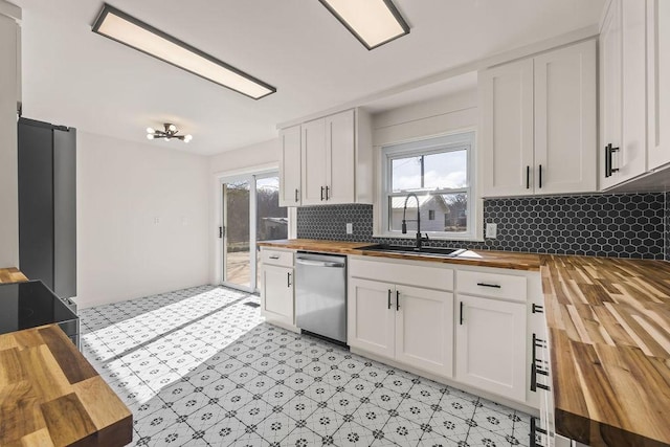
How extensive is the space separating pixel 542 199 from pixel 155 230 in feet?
16.6

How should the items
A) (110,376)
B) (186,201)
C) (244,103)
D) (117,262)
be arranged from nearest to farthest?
1. (110,376)
2. (244,103)
3. (117,262)
4. (186,201)

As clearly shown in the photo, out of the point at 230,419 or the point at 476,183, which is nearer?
the point at 230,419

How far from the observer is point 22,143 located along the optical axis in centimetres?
172

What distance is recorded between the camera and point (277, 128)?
3.59 m

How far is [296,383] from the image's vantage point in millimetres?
2098

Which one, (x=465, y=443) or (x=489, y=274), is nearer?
(x=465, y=443)

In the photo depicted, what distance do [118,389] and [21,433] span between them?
223 centimetres

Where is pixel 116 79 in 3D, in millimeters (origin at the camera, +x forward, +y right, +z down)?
(2408, -1844, -1220)

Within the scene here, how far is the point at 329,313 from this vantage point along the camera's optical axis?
2.67 meters

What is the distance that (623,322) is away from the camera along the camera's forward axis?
0.76m

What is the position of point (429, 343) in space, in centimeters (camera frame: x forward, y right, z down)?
(209, 70, 88)

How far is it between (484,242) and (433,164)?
89 centimetres

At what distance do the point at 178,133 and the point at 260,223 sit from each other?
170cm

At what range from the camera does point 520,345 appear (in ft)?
5.71

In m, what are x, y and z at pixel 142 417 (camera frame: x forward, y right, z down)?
(1.77, -1.19, 1.20)

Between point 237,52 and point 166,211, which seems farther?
point 166,211

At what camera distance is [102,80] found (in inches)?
95.2

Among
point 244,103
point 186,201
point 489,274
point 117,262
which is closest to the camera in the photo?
point 489,274

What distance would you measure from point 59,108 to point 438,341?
426 centimetres

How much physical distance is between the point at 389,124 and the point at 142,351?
3245mm

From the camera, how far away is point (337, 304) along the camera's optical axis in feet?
8.53

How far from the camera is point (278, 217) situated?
172 inches
